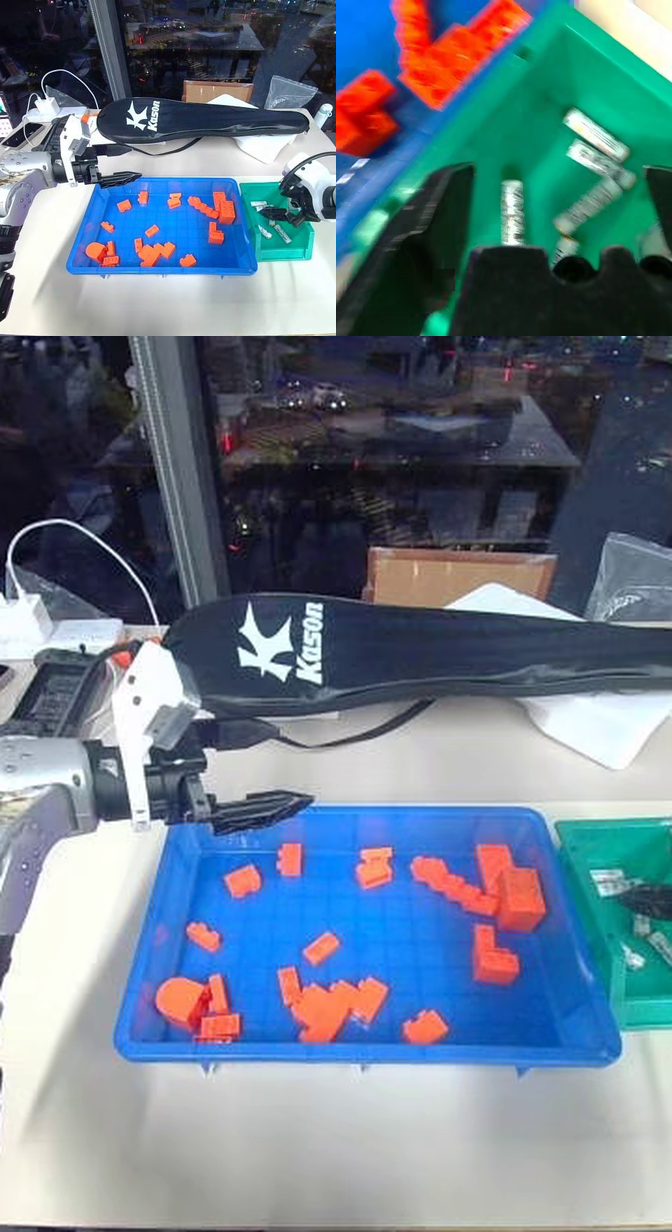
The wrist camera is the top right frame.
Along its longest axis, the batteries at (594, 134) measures 55mm.
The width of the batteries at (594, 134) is 15mm.
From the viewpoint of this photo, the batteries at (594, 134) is 200mm away.
